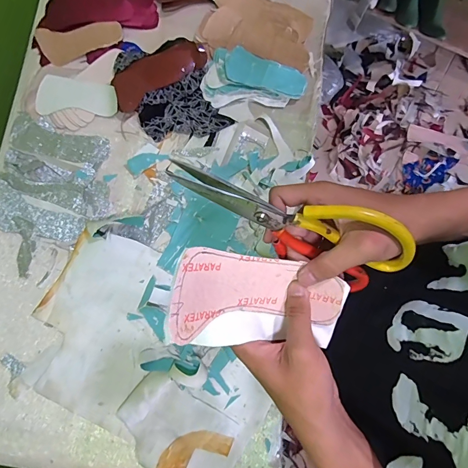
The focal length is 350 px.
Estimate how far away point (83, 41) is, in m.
0.705
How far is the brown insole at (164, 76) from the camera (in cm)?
68.6
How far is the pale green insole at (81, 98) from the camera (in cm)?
68.2
